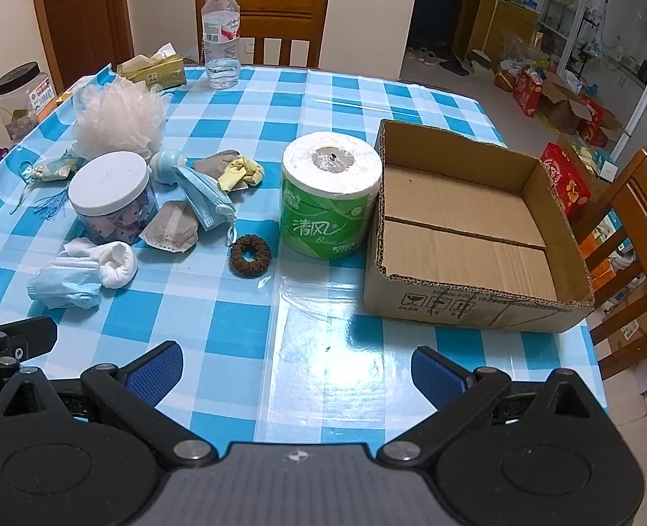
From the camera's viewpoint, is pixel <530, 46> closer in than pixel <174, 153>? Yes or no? No.
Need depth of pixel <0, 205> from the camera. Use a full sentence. Looking through the camera, pixel <0, 205> is about 14.7 in away.
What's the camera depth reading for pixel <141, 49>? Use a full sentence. Pixel <141, 49> has a depth from the camera of 72.9 in.
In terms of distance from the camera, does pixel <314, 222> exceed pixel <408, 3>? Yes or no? No.
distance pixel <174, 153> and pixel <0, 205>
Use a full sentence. The segment joining pixel <174, 153> and pixel <0, 205> has a length of 12.3 in.
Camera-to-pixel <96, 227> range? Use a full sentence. The z-distance from the camera to pixel <96, 227> is 13.1 in.
